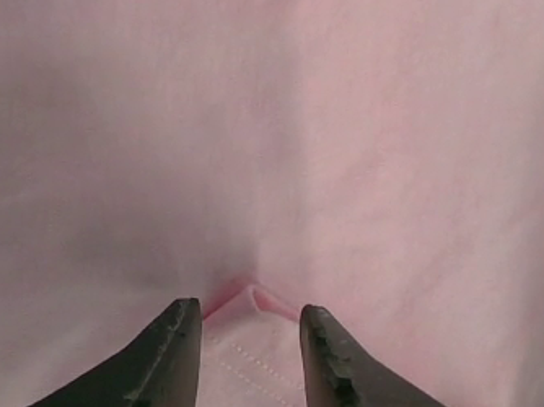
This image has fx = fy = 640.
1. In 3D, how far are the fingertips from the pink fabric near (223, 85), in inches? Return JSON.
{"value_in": 2.2}
